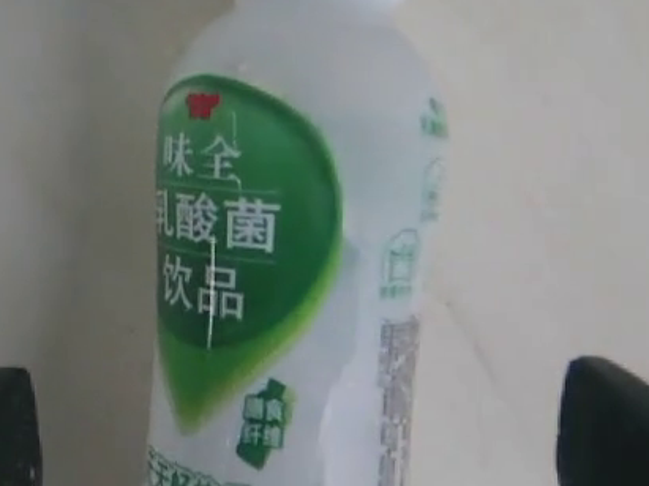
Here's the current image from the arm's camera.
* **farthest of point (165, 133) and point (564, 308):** Point (564, 308).
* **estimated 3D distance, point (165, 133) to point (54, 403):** 93 millimeters.
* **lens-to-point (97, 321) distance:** 205 millimeters.
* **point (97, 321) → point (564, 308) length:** 137 millimeters.
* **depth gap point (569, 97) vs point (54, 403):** 33 millimeters.
